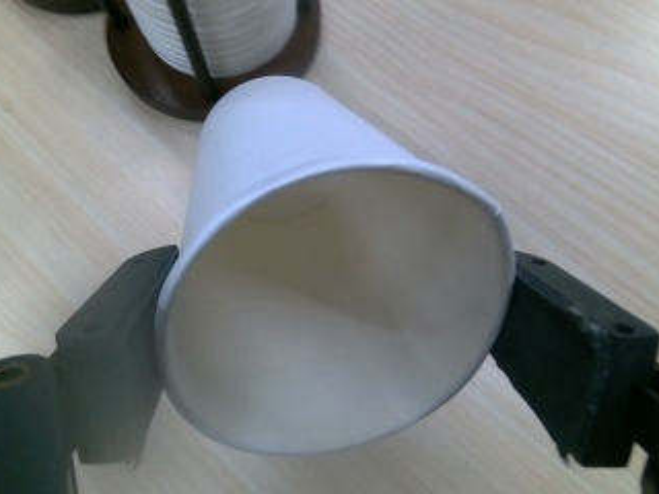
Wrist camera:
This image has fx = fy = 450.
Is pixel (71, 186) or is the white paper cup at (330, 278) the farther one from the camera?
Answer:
pixel (71, 186)
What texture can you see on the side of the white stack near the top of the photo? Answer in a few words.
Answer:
Many closely spaced ridges
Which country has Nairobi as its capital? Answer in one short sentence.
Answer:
Nairobi is the capital of Kenya.
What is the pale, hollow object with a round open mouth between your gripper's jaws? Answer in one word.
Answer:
Cup
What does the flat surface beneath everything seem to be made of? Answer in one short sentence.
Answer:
It seems to be made of light-coloured wood or a wood-effect laminate.
